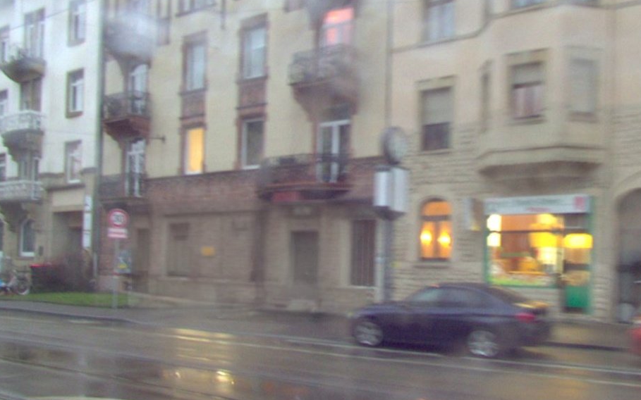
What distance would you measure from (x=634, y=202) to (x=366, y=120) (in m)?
9.30

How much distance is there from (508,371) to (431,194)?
11.2 m

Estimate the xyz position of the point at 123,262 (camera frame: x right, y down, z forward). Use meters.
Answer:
(-8.76, 2.72, 31.65)

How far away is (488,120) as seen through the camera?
2021 centimetres

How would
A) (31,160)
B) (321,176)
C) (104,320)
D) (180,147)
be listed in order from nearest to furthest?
(104,320) → (321,176) → (180,147) → (31,160)

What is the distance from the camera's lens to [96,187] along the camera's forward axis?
3404cm

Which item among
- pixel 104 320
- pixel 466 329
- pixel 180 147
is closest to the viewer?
pixel 466 329

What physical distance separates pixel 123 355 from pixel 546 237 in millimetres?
16063

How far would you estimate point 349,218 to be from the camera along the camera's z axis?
24.6m

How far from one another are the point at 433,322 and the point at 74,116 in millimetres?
27025

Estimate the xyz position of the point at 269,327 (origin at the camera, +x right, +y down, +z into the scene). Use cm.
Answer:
(-139, 343, 1938)

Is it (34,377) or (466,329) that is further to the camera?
(34,377)

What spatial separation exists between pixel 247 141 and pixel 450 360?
1675 centimetres

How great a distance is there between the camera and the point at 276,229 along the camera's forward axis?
2734 cm

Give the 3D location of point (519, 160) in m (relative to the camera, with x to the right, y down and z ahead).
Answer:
(5.54, -1.07, 19.43)

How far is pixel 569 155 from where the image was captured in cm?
1882

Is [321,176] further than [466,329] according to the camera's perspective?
Yes

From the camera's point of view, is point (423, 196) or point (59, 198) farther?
point (59, 198)

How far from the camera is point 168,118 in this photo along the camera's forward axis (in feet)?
102

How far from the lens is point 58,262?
3180cm

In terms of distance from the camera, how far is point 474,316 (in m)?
13.9

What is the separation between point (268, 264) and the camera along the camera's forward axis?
26.9 m

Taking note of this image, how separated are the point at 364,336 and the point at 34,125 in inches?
1061
